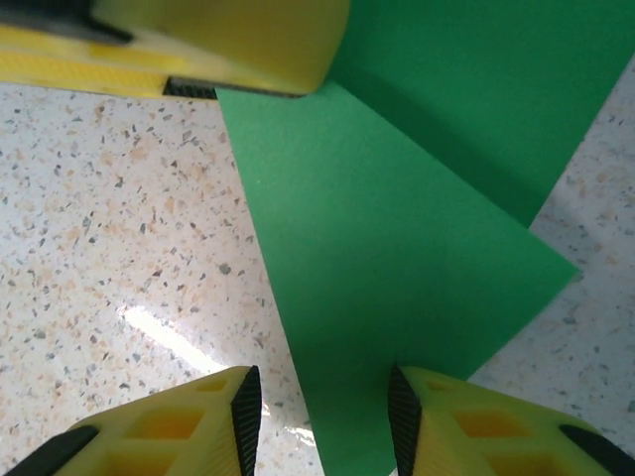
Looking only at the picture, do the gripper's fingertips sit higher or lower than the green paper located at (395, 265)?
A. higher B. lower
B

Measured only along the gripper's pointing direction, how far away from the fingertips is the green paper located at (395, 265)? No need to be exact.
1 in

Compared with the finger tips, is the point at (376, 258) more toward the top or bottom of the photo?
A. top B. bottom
A

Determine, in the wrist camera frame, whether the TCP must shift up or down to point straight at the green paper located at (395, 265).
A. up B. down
A

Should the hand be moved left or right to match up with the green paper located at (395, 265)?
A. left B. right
B

